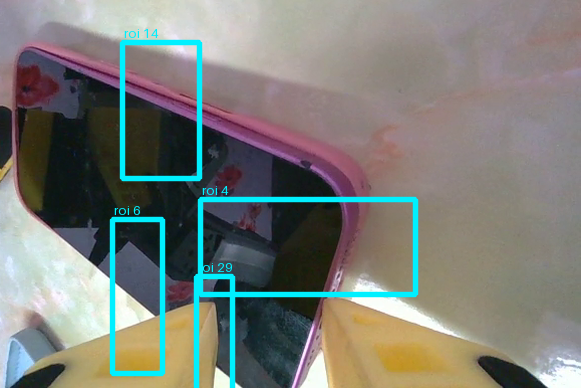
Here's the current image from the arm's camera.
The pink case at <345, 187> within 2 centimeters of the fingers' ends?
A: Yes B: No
B
